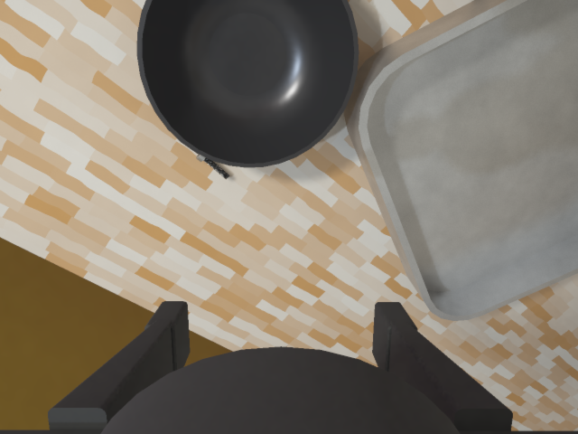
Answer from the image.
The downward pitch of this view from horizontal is 61 deg.
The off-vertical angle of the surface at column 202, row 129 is 31 deg.
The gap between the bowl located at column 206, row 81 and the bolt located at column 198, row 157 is 2.5 cm.
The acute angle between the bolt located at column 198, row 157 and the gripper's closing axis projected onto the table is 45 deg.
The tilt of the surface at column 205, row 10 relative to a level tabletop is 38 deg.
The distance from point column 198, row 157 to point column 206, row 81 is 5.6 cm.
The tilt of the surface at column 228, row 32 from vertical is 90 deg.
